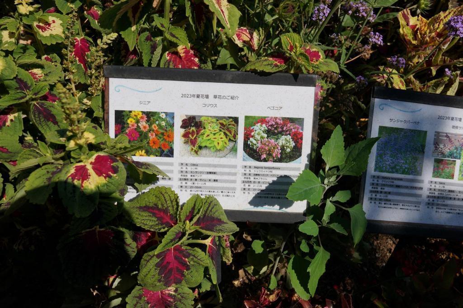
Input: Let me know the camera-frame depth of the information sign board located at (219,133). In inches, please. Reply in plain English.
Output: The information sign board located at (219,133) lies at roughly 30.5 in from the camera.
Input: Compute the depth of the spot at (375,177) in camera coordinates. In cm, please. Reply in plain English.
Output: Looking through the camera, the spot at (375,177) is about 79.1 cm away.
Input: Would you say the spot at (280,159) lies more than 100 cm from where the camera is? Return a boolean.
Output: false
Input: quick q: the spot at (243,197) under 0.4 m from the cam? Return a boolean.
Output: false
